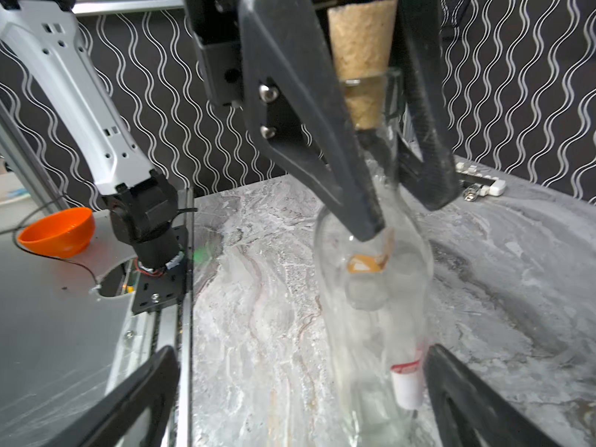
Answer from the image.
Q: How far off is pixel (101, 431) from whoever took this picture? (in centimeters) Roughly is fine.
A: 6
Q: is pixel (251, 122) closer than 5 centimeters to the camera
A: No.
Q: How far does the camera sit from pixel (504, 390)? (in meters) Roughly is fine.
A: 0.24
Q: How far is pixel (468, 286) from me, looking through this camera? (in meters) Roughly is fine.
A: 0.34
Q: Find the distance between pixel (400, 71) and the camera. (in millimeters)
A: 91
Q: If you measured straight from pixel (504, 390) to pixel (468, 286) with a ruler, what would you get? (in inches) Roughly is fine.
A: 5
